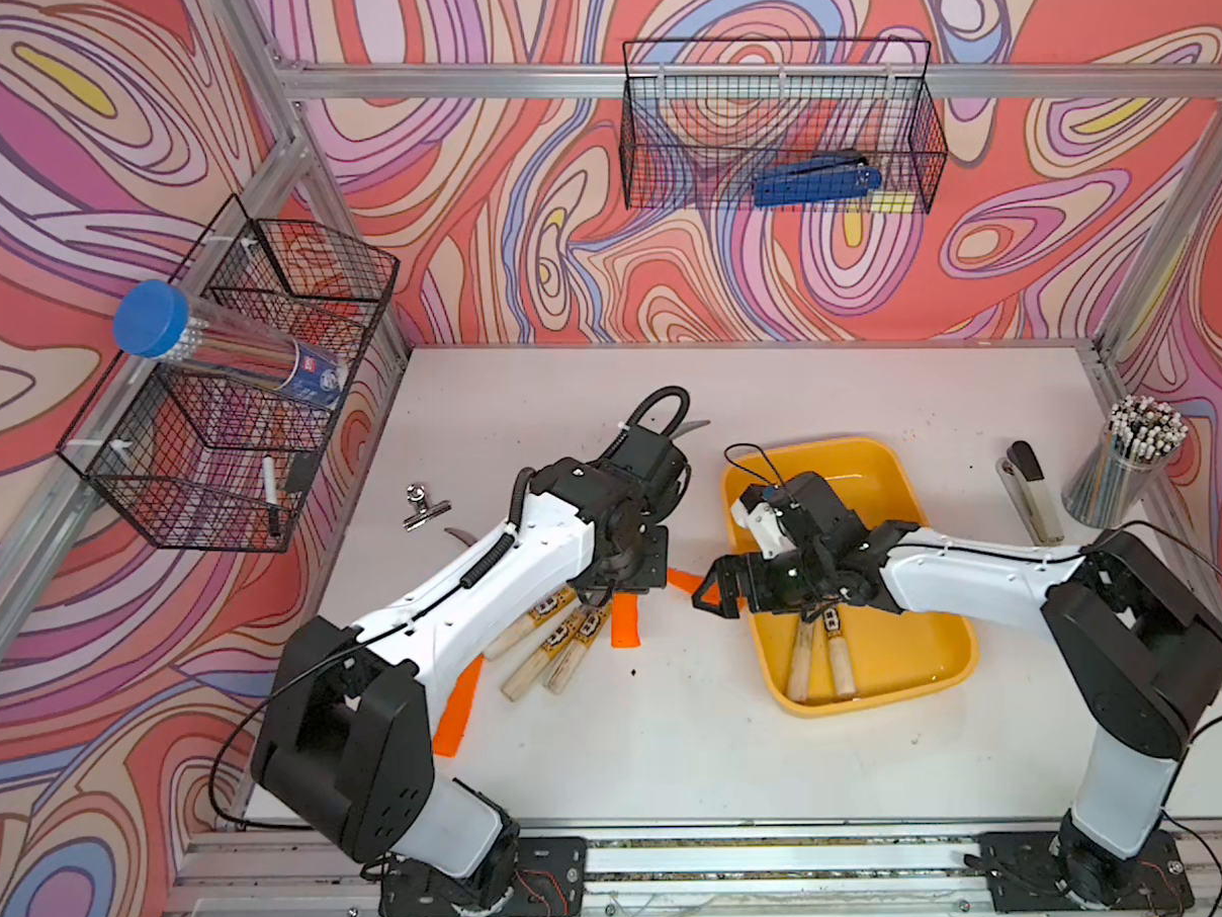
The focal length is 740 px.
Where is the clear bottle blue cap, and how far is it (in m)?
(155, 321), 0.634 m
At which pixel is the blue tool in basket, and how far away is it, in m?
(853, 174), 0.881 m
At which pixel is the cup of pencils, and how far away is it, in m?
(1140, 433), 0.881 m
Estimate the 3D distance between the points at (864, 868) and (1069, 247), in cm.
90.0
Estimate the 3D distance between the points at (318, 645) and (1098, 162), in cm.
107.6
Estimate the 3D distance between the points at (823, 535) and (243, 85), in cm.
84.5
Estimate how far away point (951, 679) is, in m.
0.82
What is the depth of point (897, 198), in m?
0.85
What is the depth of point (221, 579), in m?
0.84
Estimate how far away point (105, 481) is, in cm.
62.0
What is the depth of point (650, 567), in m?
0.76
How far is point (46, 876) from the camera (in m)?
0.61
